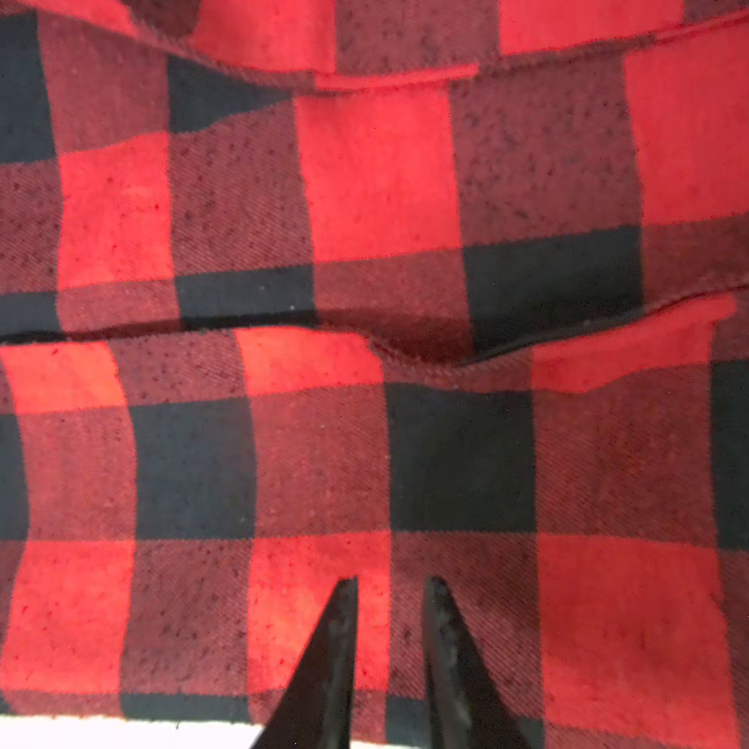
How far is the cloth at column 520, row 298 from the fingertips, broken down into sideways, up-down and forward-back?
A. left: 3.4cm, up: 5.5cm, forward: 4.1cm
B. left: 3.4cm, down: 5.5cm, forward: 4.1cm
C. right: 3.4cm, down: 5.5cm, forward: 4.1cm
D. right: 3.4cm, up: 5.5cm, forward: 4.1cm
Answer: D. right: 3.4cm, up: 5.5cm, forward: 4.1cm
